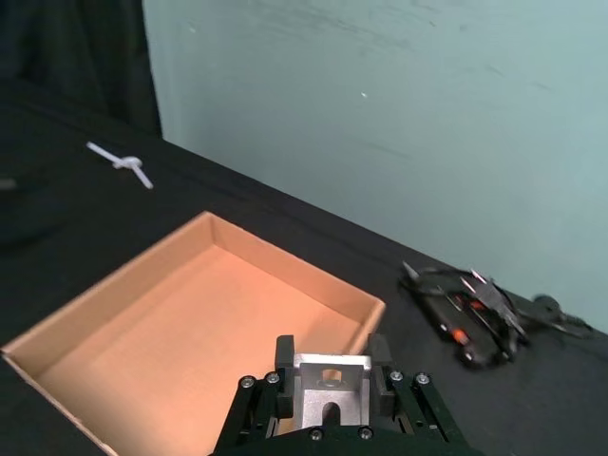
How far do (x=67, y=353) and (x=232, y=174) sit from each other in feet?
0.974

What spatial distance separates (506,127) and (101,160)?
611 mm

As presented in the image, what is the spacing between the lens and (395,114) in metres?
0.670

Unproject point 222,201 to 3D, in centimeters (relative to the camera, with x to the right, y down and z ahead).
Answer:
(-10.1, -3.4, 46.9)

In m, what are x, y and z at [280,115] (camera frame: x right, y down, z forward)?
(-0.048, -0.242, 0.797)

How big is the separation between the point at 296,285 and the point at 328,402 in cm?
21.0

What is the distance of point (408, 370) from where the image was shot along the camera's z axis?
31.9cm

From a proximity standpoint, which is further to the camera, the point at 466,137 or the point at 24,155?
the point at 466,137

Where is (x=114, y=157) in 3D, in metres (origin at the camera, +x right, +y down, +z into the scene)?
(-0.251, -0.095, 0.494)

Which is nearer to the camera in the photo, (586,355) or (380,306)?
(380,306)

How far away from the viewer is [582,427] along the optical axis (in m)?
0.297

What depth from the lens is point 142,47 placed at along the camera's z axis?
0.764m

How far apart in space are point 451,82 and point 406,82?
0.074 meters

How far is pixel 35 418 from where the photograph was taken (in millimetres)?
260

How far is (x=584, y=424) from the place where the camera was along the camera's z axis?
29.9cm

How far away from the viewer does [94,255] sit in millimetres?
381

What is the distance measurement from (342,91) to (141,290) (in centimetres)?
52.5

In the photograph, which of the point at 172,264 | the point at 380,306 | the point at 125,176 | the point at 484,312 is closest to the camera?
the point at 380,306

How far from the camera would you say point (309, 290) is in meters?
0.363

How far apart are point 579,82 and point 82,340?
0.670 m

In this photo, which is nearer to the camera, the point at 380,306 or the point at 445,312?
the point at 380,306

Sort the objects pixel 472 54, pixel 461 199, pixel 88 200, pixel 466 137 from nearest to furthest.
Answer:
pixel 88 200
pixel 472 54
pixel 466 137
pixel 461 199

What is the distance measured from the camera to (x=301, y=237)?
0.432 meters
